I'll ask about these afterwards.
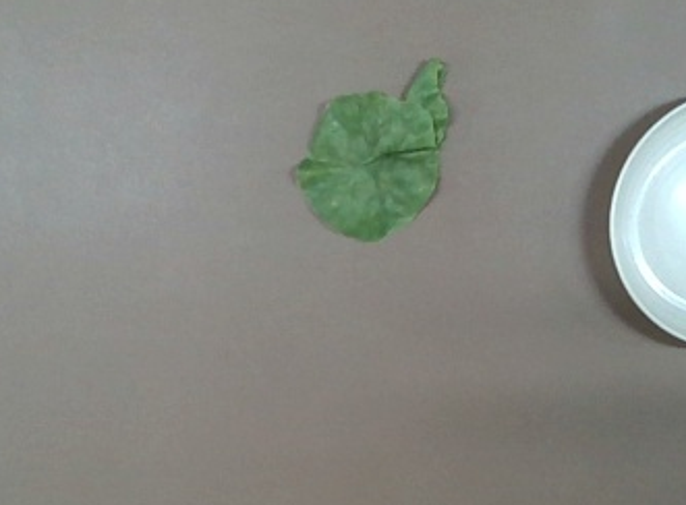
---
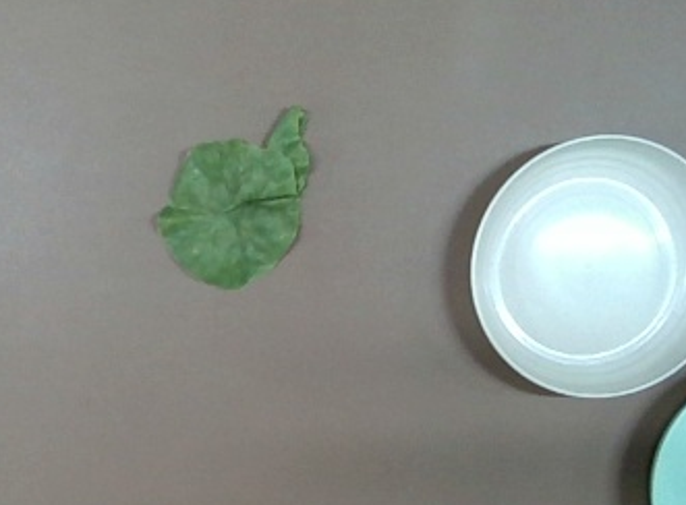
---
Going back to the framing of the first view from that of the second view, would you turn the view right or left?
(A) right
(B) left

(B) left

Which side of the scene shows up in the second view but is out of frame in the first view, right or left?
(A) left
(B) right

(B) right

